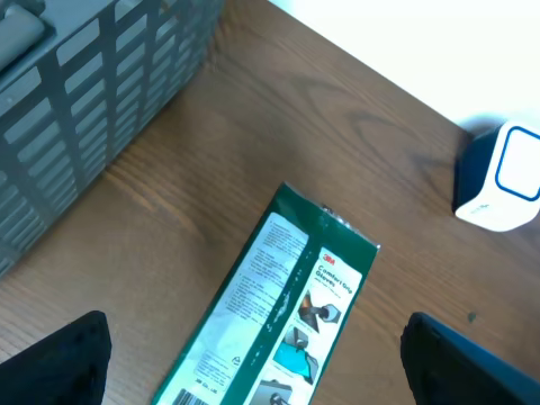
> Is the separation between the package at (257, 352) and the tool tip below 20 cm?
No.
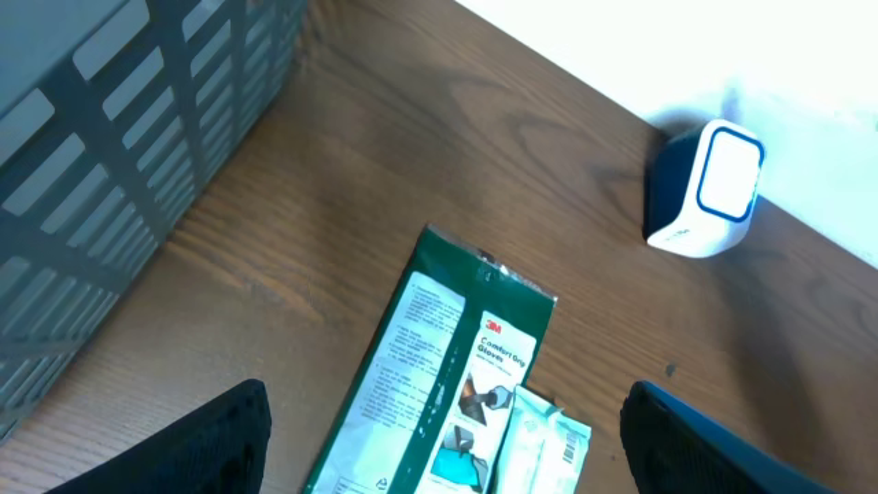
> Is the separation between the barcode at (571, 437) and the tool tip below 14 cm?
No.
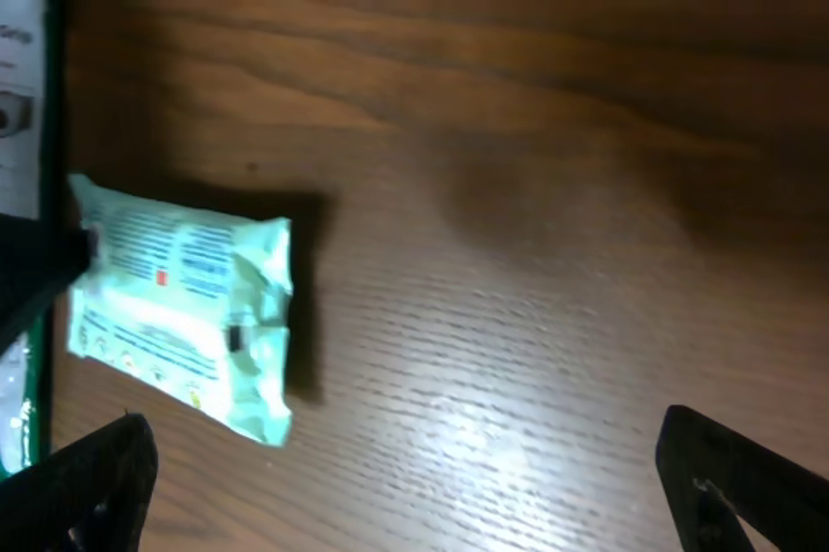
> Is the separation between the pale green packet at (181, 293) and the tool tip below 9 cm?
No.
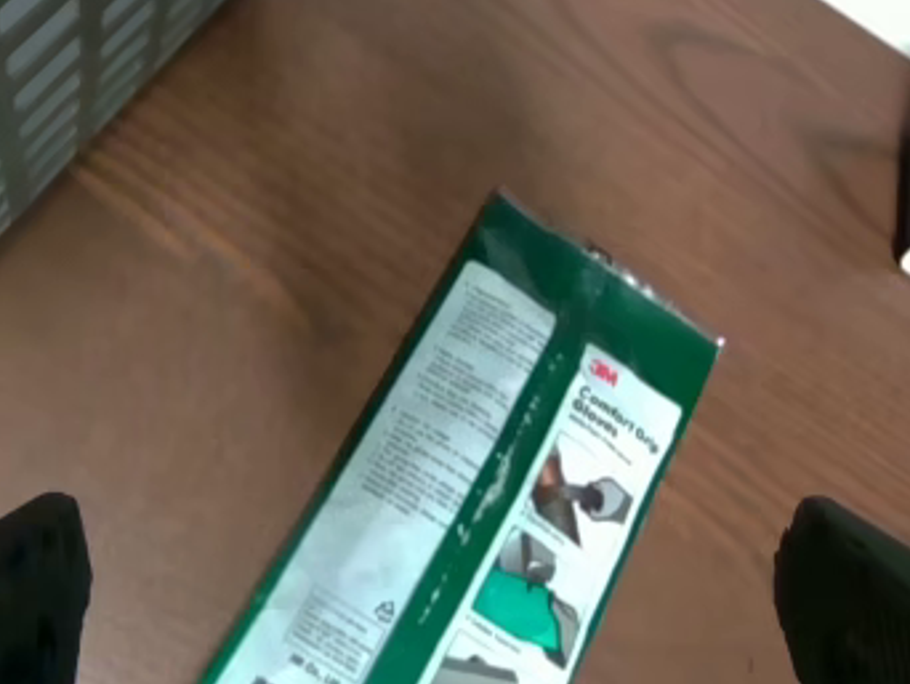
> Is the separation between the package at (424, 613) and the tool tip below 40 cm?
Yes.
